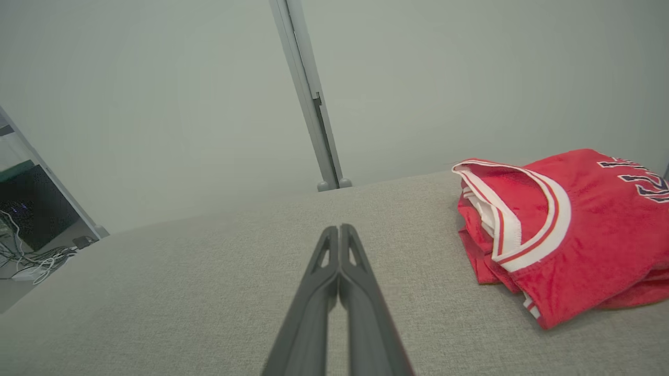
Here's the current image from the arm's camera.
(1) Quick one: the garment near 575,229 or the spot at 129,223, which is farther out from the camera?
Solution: the spot at 129,223
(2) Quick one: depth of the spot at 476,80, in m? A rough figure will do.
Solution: 0.64 m
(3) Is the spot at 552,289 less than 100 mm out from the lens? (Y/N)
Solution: N
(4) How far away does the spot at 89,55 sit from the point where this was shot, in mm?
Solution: 718 mm
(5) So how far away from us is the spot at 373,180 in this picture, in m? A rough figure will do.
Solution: 0.83 m
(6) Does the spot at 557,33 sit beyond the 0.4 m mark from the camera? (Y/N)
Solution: Y
